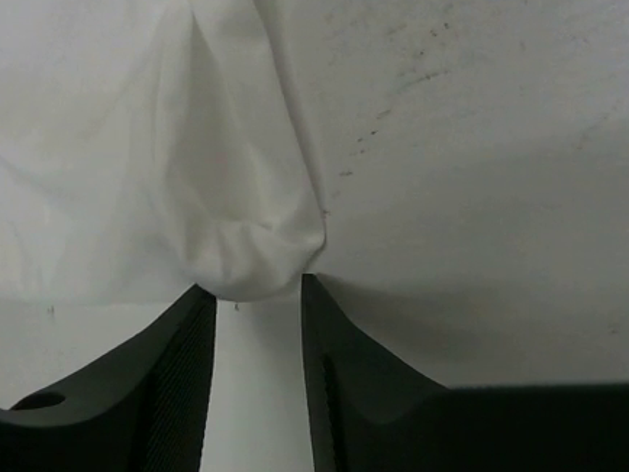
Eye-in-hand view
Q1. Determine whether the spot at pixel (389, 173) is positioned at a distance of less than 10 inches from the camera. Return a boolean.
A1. true

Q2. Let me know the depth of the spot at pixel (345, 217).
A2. 5.5 inches

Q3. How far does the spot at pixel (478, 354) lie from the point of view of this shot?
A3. 5.1 inches

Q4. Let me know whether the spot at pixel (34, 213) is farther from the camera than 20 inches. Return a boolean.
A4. false

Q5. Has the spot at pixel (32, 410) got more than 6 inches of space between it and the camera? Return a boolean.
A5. false

